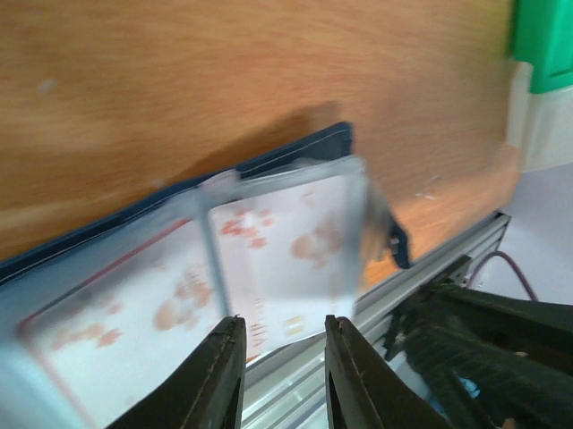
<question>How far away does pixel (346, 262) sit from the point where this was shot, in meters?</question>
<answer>0.154 m</answer>
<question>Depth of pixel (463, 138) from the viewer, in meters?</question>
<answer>0.298 m</answer>
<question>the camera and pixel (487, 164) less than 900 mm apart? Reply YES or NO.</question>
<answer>YES</answer>
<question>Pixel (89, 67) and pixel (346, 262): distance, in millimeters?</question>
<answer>117 mm</answer>
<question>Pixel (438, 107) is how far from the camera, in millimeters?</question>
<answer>239 mm</answer>
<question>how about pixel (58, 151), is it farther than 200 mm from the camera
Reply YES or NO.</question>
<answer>NO</answer>
